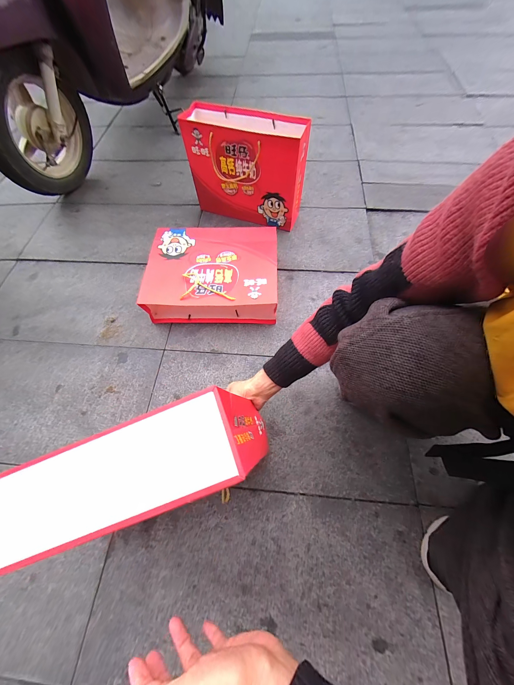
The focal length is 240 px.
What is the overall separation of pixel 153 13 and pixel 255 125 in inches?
28.29

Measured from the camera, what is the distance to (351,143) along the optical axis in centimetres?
102.9

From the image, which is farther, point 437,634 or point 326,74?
point 326,74

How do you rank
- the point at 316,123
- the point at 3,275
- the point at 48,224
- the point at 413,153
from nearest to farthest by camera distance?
1. the point at 3,275
2. the point at 48,224
3. the point at 413,153
4. the point at 316,123

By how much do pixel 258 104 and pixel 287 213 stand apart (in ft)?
3.185

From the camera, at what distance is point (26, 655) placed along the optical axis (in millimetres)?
397

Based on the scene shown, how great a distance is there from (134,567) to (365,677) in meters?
0.418

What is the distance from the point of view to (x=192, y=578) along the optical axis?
43.7 centimetres

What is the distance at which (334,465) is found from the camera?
0.512 metres

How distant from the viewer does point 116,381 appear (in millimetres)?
605

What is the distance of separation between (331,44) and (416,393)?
2388 mm

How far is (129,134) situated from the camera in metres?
1.149

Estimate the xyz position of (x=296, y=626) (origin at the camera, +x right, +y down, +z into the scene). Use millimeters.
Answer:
(67, 476, 401)

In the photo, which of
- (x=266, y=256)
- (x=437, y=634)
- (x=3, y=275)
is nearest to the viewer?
(x=437, y=634)

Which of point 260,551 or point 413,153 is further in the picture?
point 413,153

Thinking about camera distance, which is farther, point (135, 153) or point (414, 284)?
point (135, 153)

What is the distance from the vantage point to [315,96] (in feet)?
3.875

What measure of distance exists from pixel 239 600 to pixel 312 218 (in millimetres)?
1022

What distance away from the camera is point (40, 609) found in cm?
42.6

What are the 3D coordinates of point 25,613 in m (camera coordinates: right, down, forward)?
(-0.409, 0.479, 0.424)

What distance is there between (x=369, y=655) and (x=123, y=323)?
84.4cm

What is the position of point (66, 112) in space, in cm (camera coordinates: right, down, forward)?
(-64.1, -77.2, 80.4)

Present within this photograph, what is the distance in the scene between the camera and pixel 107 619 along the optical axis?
0.413m
